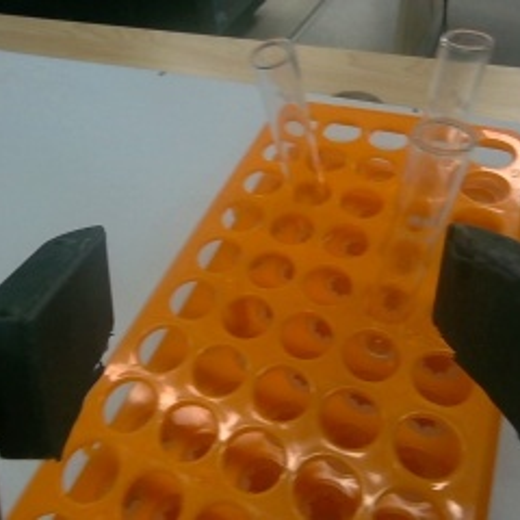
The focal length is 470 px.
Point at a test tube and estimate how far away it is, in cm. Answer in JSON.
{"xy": [274, 57], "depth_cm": 15.1}
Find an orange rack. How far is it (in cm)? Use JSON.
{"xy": [280, 408], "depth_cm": 14.9}
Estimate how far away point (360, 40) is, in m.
1.718
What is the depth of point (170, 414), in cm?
15.1
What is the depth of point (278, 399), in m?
0.151
